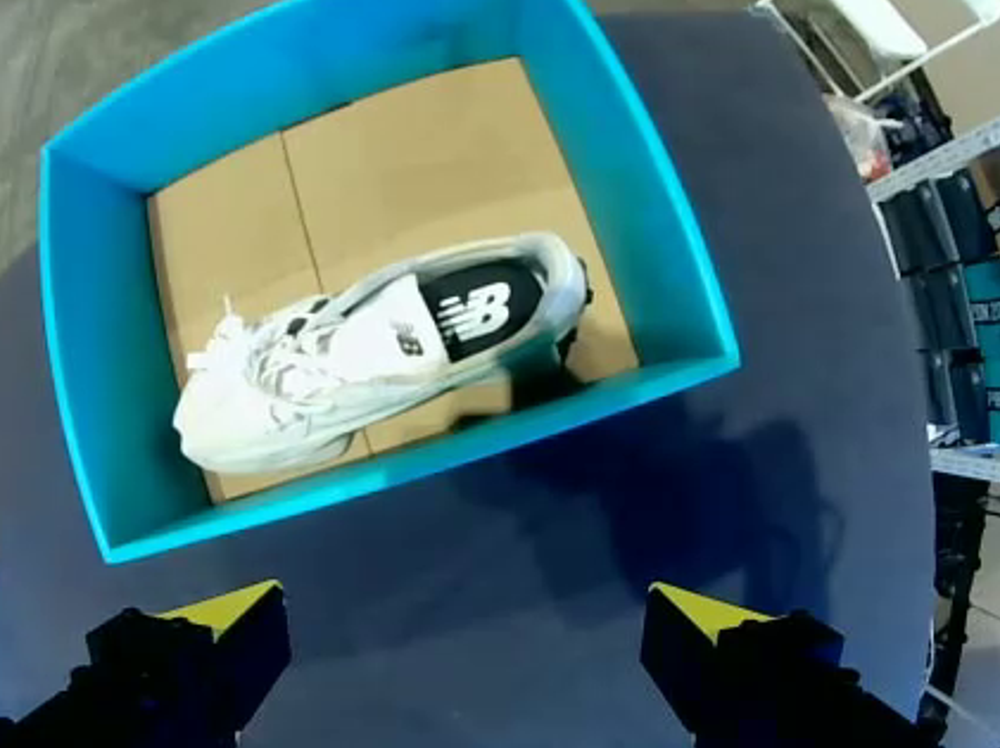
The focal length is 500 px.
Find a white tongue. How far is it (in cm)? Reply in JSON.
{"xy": [390, 338], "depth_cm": 26.3}
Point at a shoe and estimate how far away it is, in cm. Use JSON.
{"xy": [279, 390], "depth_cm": 27.7}
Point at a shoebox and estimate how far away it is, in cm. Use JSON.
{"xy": [274, 93], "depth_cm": 30.6}
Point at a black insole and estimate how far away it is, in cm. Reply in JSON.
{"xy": [478, 302], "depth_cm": 31.4}
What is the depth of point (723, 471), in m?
0.362
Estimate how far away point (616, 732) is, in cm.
37.0
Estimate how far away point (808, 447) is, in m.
0.359
